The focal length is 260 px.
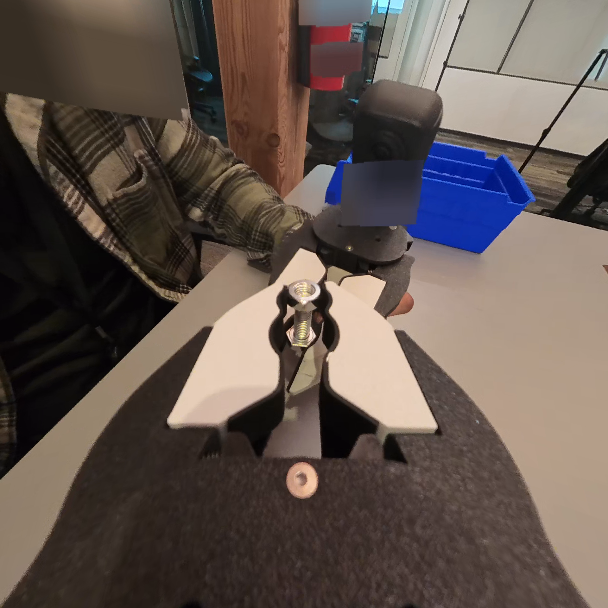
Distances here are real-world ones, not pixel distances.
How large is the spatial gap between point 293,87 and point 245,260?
1.741ft

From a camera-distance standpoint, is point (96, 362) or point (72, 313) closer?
point (72, 313)

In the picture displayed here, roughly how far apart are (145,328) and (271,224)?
0.751 ft

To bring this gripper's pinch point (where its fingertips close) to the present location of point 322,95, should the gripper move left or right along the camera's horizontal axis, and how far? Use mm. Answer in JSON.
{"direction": "right", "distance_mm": 147}

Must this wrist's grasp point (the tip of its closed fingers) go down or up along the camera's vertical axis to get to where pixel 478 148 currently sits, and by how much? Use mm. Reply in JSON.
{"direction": "up", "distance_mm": 2189}

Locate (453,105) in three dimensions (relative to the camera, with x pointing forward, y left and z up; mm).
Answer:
(3694, -2167, 2878)

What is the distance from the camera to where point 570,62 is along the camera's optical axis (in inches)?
123.05

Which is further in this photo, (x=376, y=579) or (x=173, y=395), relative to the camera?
(x=173, y=395)

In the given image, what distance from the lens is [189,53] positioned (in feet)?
10.463

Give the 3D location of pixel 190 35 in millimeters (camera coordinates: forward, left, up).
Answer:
(3169, 1407, 3331)

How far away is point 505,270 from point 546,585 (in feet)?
1.579

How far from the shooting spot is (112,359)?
1.012 feet

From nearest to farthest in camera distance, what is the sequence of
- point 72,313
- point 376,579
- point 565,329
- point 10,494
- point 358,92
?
point 376,579
point 10,494
point 72,313
point 565,329
point 358,92

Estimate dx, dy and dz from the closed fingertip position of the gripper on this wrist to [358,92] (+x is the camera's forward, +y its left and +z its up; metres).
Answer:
(2.186, -0.502, 1.918)

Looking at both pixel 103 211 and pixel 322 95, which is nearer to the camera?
pixel 103 211

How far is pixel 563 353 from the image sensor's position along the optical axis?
310 mm

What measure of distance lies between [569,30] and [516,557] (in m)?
5.348

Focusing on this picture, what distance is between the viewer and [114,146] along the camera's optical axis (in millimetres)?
269

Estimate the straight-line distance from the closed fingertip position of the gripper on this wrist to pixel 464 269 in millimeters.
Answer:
368

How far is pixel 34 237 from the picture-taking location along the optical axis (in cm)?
23.7

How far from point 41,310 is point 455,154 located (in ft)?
2.266

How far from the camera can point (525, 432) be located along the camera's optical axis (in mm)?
241

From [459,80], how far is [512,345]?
486.4 centimetres

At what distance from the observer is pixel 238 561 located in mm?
40

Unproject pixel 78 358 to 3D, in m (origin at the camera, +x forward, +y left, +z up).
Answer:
(0.287, 0.254, -0.062)

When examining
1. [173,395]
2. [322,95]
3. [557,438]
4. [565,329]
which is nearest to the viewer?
[173,395]

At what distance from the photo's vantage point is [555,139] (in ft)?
11.702
